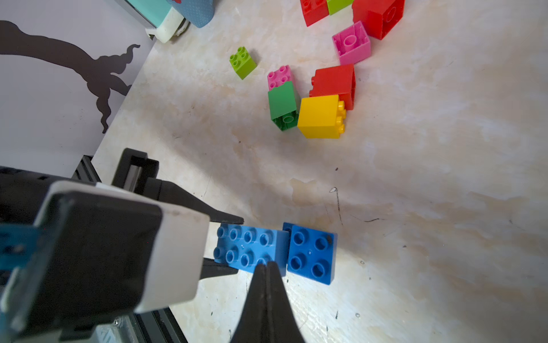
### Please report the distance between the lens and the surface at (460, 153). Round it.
Approx. 16cm.

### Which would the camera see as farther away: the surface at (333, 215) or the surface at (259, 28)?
The surface at (259, 28).

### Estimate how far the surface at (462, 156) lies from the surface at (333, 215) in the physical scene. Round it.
Approx. 11cm.

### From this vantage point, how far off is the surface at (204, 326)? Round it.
Approx. 23cm.

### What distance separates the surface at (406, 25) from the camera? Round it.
Approx. 21cm.

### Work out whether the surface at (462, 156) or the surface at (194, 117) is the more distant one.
The surface at (194, 117).

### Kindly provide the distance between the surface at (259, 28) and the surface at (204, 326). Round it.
Approx. 41cm.

